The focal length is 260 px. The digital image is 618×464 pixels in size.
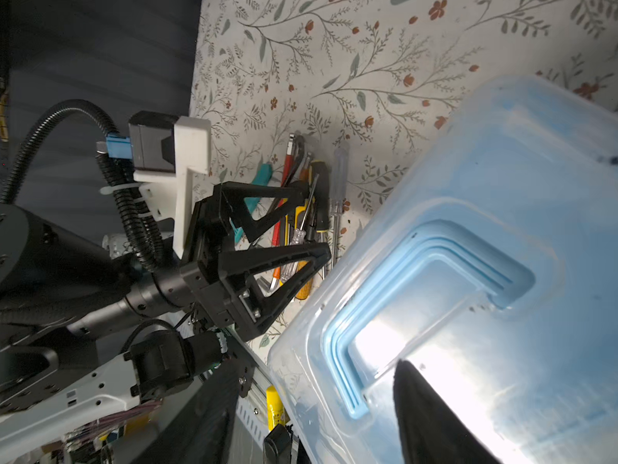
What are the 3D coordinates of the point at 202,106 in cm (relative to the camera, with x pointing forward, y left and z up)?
(53.8, 21.8, 24.4)

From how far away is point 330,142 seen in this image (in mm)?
328

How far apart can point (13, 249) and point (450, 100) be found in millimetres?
327

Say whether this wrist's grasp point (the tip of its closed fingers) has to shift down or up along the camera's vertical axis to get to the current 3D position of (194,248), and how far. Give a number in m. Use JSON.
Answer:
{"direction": "up", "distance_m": 0.037}

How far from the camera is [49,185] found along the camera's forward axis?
1.633 ft

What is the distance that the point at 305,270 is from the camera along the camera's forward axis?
7.86 inches

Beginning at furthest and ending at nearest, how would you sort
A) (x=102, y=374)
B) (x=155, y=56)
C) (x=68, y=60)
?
(x=155, y=56) > (x=68, y=60) > (x=102, y=374)

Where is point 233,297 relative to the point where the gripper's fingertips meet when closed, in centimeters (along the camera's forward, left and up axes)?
(7.6, 5.1, 0.9)

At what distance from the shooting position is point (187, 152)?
17.1 centimetres

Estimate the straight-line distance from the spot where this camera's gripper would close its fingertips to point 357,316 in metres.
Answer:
0.079

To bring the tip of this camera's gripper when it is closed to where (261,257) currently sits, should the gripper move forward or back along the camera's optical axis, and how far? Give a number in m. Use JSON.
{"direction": "forward", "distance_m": 0.082}

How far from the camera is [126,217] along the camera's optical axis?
17.5 centimetres

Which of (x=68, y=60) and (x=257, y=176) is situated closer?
(x=257, y=176)

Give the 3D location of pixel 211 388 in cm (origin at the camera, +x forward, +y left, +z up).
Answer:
(8.0, 2.9, -4.4)

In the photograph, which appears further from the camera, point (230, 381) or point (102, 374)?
point (102, 374)

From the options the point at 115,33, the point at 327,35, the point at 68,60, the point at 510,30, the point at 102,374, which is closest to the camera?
the point at 510,30

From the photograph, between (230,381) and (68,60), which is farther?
(68,60)

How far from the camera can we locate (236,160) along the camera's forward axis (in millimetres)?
465

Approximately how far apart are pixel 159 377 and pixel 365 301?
1.236ft

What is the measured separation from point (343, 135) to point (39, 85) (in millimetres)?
528

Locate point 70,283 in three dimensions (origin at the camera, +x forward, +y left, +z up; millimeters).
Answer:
(167, 149, -30)

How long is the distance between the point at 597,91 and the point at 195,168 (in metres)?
0.283

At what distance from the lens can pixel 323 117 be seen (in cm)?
33.4

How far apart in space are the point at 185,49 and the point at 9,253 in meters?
0.598

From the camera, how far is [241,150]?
1.495 ft

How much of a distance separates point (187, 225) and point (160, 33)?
1.819 feet

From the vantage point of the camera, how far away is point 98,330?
8.29 inches
